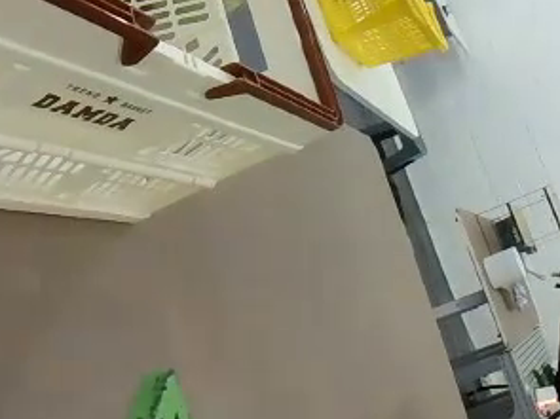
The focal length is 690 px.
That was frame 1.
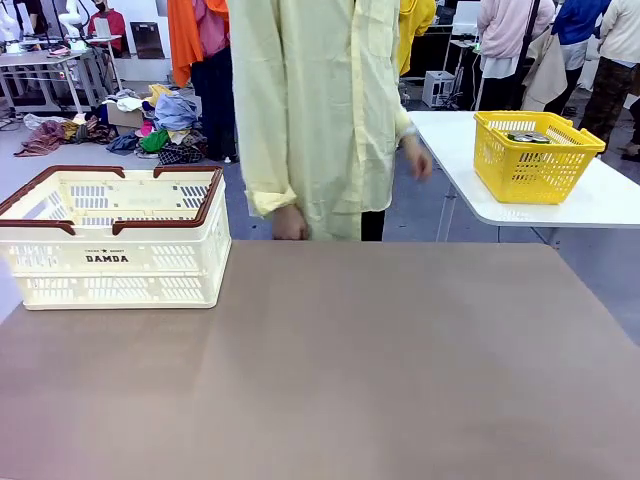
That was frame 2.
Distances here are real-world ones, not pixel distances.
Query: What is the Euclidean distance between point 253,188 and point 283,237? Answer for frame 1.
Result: 72 mm
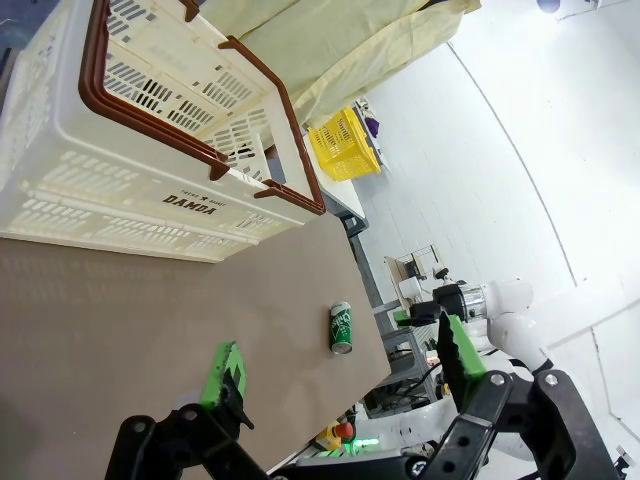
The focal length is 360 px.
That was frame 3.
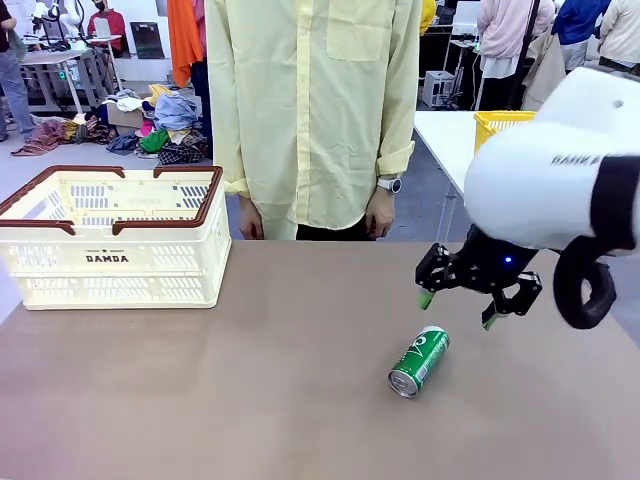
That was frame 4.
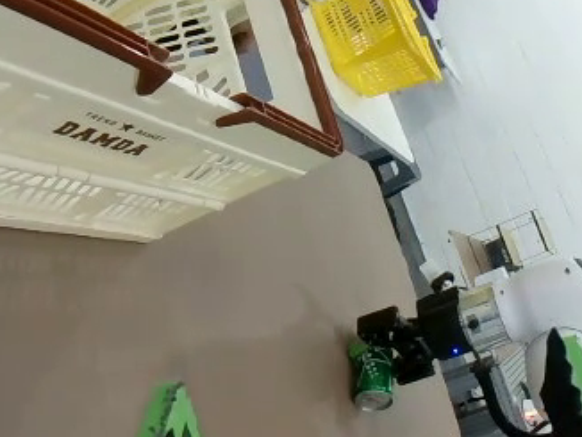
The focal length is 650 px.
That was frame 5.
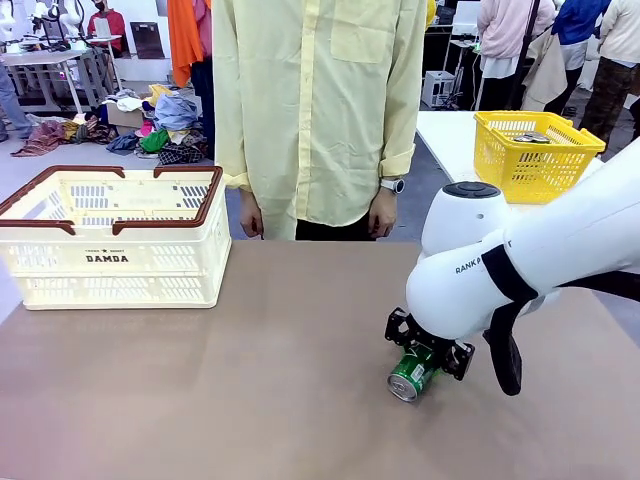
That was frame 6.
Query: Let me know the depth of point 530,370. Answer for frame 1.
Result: 2632 mm
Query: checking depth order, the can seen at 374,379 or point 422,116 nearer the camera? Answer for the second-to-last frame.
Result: the can seen at 374,379
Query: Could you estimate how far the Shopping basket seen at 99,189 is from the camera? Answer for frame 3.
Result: 265 mm
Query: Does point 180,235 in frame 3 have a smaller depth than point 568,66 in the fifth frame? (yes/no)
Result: yes
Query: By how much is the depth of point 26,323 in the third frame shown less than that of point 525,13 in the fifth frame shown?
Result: 4064 mm
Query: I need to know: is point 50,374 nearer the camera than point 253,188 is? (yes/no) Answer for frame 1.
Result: yes
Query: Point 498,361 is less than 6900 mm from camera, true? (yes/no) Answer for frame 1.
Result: yes
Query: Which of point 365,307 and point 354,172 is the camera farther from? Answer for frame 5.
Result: point 354,172
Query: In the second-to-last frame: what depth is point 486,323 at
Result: 801 mm
